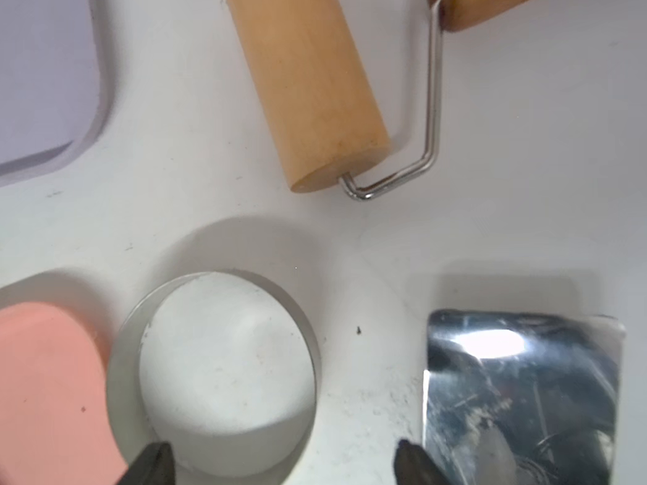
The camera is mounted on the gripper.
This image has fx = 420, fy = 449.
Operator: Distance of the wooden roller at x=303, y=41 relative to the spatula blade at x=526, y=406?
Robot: About 14.4 centimeters
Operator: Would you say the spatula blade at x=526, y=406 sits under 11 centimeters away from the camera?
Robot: No
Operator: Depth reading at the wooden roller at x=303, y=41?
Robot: About 14.1 centimeters
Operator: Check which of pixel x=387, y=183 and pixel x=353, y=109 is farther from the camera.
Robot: Pixel x=387, y=183
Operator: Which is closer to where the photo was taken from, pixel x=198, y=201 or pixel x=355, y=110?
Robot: Pixel x=355, y=110
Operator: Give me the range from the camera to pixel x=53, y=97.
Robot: About 18.3 centimeters
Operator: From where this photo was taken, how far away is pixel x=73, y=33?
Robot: About 18.3 centimeters
